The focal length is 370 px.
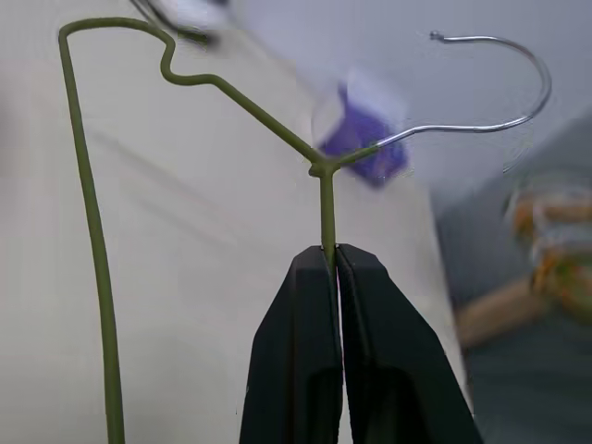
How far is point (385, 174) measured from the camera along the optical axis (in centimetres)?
55.5

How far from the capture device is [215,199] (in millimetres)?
308

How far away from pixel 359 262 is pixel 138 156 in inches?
9.58

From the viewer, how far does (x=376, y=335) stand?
65mm

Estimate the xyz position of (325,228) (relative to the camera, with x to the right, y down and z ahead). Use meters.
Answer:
(0.009, 0.002, 0.102)

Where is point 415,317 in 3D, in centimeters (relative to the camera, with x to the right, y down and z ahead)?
(2.4, 1.8, 7.0)

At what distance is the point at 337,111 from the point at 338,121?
0.096 feet

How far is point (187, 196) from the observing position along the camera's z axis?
28.9 centimetres

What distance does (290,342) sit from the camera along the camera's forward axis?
6.6cm

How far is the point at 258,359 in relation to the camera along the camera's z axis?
65 millimetres

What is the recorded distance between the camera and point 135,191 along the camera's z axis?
0.841ft

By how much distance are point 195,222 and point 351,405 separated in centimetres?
22.7

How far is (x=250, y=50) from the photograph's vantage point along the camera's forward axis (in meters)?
0.540

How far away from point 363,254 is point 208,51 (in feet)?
1.415

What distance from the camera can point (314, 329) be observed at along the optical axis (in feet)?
0.218

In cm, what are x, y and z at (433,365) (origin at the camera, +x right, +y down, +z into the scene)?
(2.4, 2.5, 6.2)

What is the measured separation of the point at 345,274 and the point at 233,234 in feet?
0.731
